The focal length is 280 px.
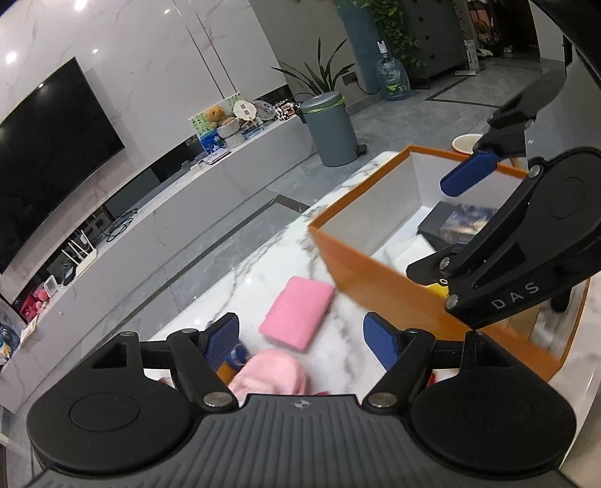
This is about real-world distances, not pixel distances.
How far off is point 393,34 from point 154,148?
2.188m

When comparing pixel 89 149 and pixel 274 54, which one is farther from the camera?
pixel 274 54

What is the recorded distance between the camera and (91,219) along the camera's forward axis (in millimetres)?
1385

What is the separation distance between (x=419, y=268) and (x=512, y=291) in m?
0.083

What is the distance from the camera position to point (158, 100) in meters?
1.357

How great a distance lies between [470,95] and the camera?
5.716 feet

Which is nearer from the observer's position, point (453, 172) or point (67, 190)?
point (453, 172)

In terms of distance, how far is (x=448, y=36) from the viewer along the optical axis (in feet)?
6.510

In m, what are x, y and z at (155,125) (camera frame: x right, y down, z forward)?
(-0.892, -0.762, 1.417)

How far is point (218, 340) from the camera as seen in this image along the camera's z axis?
0.368 feet

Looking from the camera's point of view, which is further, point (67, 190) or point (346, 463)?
point (67, 190)

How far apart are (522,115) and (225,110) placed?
5.898ft

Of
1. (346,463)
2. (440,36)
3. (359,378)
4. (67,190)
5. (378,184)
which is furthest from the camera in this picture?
(440,36)

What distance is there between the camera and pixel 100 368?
0.063 metres

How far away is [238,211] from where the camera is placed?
1.625 meters

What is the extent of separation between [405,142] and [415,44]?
4.223 ft

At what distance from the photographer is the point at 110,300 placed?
1382 mm

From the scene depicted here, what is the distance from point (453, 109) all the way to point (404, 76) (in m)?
0.651

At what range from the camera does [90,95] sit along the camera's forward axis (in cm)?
102.9

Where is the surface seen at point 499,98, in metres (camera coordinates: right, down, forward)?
(1.551, -1.196, 1.557)

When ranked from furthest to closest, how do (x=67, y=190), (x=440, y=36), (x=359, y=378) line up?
(x=440, y=36)
(x=67, y=190)
(x=359, y=378)

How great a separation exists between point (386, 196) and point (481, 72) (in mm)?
3198

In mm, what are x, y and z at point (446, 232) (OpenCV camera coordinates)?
(180, -23, 317)
